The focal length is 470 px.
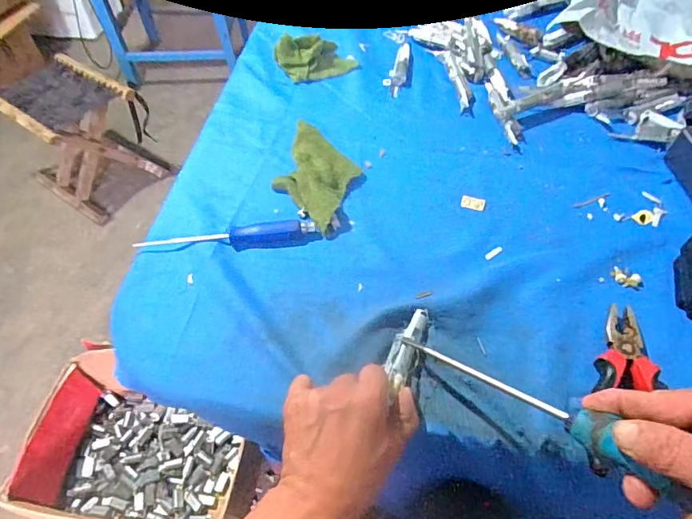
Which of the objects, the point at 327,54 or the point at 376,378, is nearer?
the point at 376,378

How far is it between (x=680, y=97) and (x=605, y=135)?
135 millimetres

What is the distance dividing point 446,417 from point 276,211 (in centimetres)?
28.6

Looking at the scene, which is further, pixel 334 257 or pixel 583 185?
pixel 583 185

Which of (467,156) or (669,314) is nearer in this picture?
(669,314)

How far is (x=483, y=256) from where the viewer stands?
487 mm

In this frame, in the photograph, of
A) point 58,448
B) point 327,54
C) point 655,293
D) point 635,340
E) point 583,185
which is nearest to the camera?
point 635,340

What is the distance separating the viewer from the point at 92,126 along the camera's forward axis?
1353 mm

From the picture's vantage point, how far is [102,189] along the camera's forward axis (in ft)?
4.711

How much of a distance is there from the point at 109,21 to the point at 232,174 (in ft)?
4.588

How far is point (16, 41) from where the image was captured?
1.813 metres

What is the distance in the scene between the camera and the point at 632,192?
53.8 centimetres

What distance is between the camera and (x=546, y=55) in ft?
2.298

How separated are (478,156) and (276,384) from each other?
374 mm

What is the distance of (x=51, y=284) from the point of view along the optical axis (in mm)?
1229

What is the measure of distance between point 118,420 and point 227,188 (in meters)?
0.696

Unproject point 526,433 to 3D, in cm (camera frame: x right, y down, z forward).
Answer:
(14.5, 13.9, 37.3)

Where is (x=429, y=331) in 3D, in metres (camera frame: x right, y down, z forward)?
(0.076, 0.066, 0.422)

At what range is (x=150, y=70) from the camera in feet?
6.152

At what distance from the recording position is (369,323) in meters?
0.437

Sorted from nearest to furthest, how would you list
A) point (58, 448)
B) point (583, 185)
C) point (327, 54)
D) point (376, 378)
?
point (376, 378)
point (583, 185)
point (327, 54)
point (58, 448)

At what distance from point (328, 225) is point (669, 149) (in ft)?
1.397

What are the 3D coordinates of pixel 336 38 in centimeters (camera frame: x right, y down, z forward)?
(-1.6, -35.3, 74.3)
